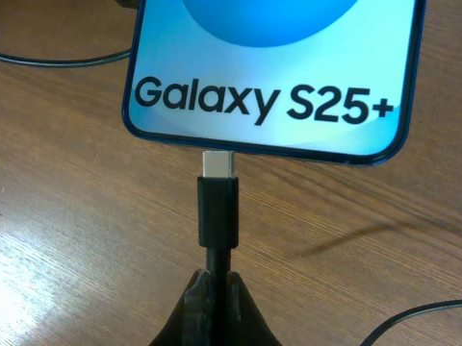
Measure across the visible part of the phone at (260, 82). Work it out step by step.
Real size ≈ 7.8 cm
Edge pixels: (126, 82), (414, 82)
Size in pixels = 414 − 126 = 288 px
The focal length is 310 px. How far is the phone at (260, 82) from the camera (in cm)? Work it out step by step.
Distance from the camera = focal length × real size / size in pixels = 310 × 7.8 / 288 = 8.4 cm
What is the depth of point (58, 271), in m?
0.332
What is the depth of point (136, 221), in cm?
32.8
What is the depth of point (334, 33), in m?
0.081
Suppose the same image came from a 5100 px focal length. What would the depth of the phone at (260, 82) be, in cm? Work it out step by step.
Distance from the camera = focal length × real size / size in pixels = 5100 × 7.8 / 288 = 138.1 cm
